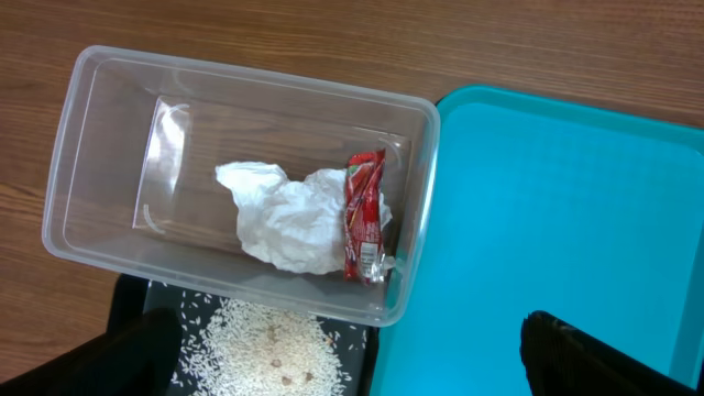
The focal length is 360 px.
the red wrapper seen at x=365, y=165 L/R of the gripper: Right.
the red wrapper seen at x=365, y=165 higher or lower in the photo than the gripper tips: Higher.
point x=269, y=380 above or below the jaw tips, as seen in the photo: Below.
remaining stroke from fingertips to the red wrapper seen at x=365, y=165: 27 cm.
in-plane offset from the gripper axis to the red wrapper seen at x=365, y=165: Right 1 cm / down 6 cm.
